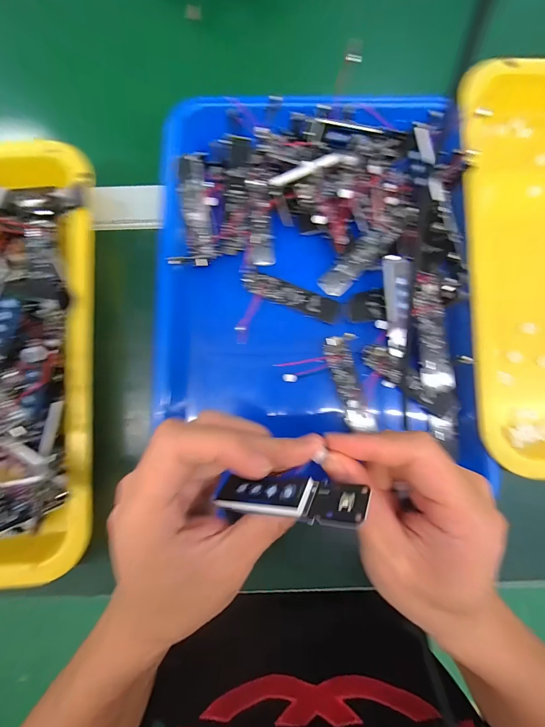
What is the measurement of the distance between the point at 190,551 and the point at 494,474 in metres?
0.212

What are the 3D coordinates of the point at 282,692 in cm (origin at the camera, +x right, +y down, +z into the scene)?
(0.8, 26.7, 26.4)

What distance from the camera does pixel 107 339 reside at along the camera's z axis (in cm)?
29.2

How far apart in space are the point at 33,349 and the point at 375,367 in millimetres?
237

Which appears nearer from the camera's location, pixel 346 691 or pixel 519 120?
pixel 346 691

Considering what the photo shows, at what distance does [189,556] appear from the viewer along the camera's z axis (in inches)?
5.45

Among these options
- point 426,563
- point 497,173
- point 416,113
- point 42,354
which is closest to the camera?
point 426,563

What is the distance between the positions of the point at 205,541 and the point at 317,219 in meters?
0.229

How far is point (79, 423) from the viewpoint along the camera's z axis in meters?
0.233

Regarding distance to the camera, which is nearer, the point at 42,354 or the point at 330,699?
the point at 42,354

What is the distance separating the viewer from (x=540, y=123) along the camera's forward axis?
0.287 m

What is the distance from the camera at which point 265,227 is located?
0.873ft

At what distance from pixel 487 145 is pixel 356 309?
202 mm

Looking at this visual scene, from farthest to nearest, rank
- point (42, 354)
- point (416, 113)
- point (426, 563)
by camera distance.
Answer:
point (416, 113) → point (42, 354) → point (426, 563)

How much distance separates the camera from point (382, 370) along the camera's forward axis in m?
0.256

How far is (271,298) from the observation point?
26.6 centimetres

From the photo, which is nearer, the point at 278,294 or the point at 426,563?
the point at 426,563

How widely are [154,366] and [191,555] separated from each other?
138mm

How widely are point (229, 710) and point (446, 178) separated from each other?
0.441m

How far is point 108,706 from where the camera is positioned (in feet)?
0.580

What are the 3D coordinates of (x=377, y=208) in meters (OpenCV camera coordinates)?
(0.084, -0.124, 0.260)

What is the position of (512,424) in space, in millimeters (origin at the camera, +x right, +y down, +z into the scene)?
(188, 48, 255)

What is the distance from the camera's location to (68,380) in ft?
0.779
